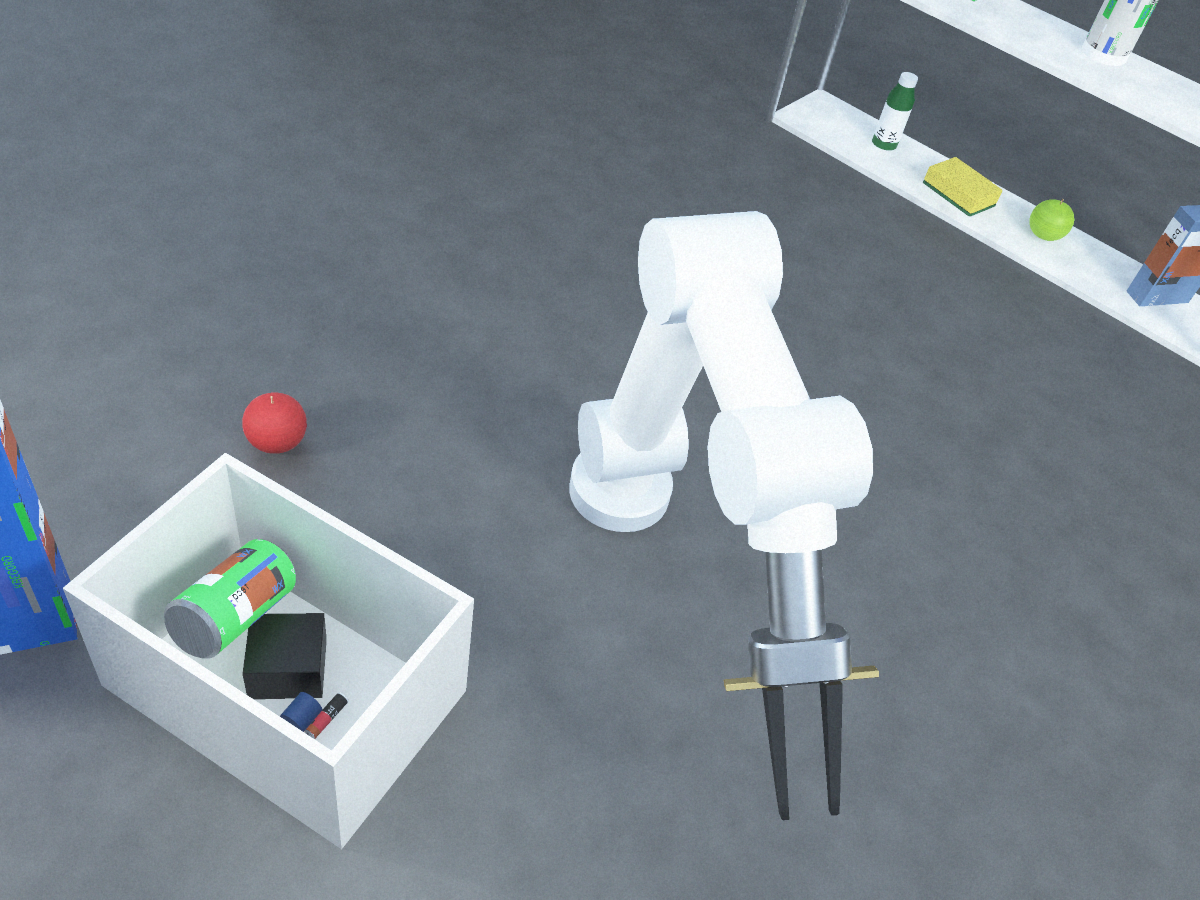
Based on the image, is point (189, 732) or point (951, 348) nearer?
point (189, 732)

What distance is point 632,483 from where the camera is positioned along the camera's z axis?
1271 millimetres

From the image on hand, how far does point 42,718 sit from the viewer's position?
1050 millimetres

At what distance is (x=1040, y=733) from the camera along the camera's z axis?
1192mm

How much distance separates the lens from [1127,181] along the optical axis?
2.019 meters

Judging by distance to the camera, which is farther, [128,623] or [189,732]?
[189,732]

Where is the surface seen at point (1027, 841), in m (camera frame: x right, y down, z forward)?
(0.435, 0.398, 1.104)

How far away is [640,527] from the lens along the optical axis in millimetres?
1297

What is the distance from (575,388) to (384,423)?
10.19 inches

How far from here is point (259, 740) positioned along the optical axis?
935 millimetres

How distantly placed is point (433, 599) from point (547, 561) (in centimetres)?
25.0

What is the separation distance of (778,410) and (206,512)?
584mm

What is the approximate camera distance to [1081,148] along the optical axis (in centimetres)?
207.9

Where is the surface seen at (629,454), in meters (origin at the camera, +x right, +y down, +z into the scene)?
(0.033, 0.005, 1.216)

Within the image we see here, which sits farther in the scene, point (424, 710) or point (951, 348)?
point (951, 348)

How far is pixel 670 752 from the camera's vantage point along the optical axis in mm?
1116

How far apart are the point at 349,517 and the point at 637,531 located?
340 millimetres
